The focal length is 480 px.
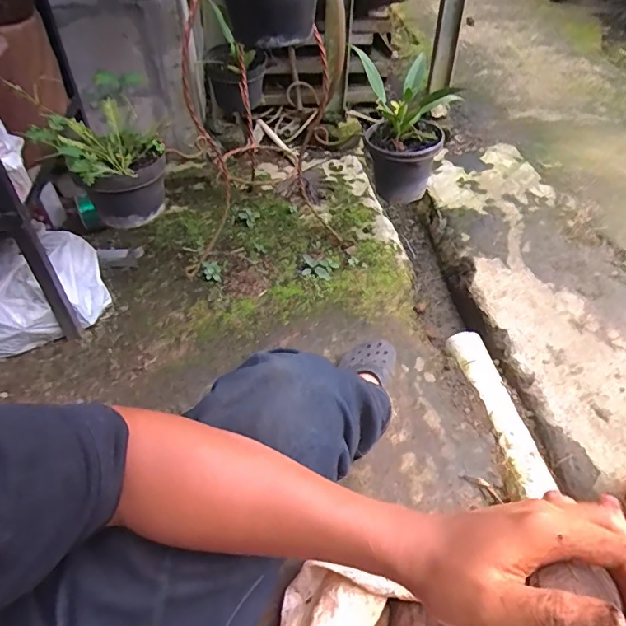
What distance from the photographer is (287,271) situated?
49.54 inches

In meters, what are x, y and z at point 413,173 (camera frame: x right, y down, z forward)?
(0.220, -0.307, 1.065)

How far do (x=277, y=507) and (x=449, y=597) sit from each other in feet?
0.390

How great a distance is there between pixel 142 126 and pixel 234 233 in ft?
1.693

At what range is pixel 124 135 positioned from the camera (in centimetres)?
94.5

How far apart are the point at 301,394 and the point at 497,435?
650 mm

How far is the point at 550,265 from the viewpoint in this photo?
1.261 metres

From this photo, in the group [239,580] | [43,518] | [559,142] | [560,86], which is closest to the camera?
[43,518]

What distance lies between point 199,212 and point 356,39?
0.808 m

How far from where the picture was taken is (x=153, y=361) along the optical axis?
105.0 cm

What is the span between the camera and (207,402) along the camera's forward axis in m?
0.433

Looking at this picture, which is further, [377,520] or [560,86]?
[560,86]

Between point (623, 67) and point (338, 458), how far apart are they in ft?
8.448

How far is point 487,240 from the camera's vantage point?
1.332 meters

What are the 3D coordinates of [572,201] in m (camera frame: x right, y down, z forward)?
(0.775, -0.334, 1.449)

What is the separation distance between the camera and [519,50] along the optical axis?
2.376 meters

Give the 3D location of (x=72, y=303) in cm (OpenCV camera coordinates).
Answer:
(-52.3, -2.1, 105.1)

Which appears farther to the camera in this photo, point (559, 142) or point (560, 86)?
point (560, 86)

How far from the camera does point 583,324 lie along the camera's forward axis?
1.104 metres

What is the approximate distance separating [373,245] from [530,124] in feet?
3.271

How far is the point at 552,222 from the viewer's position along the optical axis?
1383 millimetres

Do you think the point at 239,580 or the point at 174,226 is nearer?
the point at 239,580

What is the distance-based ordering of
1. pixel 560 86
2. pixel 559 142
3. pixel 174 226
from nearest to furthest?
pixel 174 226 < pixel 559 142 < pixel 560 86
